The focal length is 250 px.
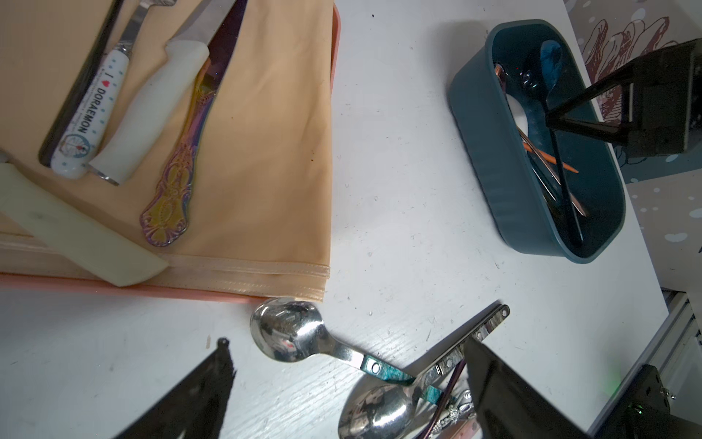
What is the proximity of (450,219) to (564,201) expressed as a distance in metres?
0.17

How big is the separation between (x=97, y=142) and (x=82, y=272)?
2.90 inches

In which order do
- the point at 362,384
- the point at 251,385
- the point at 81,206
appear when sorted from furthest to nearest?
the point at 362,384 → the point at 251,385 → the point at 81,206

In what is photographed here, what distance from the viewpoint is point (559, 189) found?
31.1 centimetres

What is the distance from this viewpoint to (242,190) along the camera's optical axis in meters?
0.18

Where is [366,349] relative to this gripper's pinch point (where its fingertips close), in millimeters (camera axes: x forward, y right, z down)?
(117, 15, 58)

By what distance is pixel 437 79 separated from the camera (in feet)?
0.96

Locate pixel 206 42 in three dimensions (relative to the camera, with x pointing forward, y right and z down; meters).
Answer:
(0.181, -0.105, -0.119)

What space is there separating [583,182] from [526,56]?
163mm

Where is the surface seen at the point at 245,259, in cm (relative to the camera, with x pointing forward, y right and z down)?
(17.7, -7.5, 3.0)

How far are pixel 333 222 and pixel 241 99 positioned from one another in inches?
4.64

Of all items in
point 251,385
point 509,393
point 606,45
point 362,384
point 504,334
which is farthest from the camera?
point 606,45

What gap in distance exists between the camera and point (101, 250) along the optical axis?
0.463 ft

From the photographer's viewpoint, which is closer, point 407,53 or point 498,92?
point 498,92

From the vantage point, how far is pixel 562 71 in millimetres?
292

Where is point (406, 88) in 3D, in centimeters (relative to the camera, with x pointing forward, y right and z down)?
(27.2, 6.3, -13.1)

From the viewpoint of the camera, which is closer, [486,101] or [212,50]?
[212,50]

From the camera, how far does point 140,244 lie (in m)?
0.16

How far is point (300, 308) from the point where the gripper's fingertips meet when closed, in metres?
0.09

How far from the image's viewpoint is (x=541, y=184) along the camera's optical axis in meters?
0.30

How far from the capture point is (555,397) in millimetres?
297

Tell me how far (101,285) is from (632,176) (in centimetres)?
78.3

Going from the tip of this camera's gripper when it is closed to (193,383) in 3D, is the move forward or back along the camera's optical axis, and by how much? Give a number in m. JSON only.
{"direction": "back", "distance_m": 0.020}

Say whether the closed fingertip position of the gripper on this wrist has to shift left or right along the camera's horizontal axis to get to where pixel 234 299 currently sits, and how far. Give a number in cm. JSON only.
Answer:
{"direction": "left", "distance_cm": 7.9}

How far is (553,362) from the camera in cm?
30.4

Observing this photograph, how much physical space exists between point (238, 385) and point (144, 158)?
0.517ft

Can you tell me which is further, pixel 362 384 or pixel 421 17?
pixel 421 17
